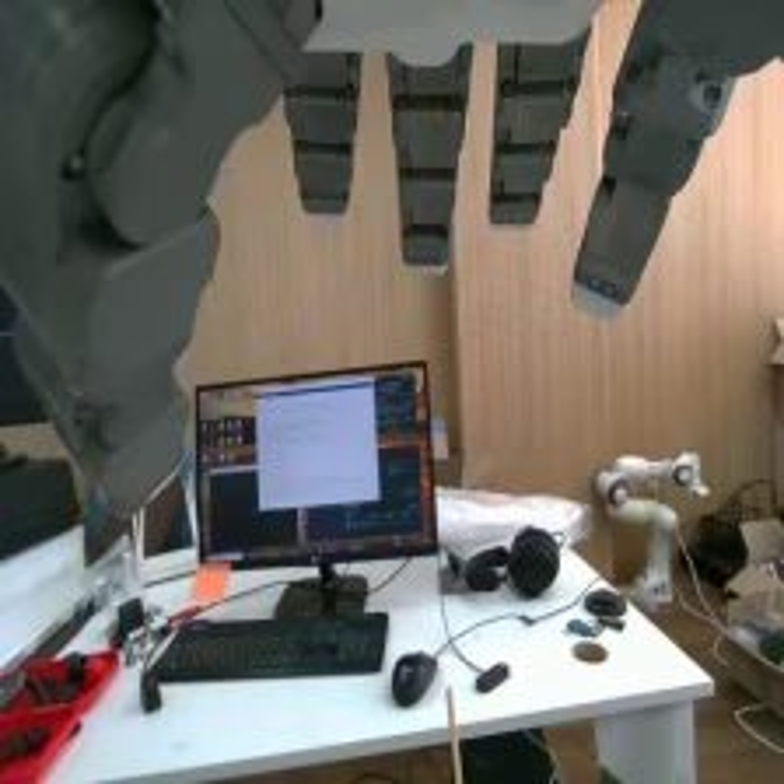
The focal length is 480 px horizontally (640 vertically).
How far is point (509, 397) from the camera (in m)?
2.56
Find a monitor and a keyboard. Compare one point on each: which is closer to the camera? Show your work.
Monitor: pixel (316, 463), depth ≈ 106.3 cm
Keyboard: pixel (271, 645), depth ≈ 91.1 cm
Comparison: 91.1 < 106.3
Answer: keyboard
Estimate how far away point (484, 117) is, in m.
2.54
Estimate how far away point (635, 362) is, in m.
2.65
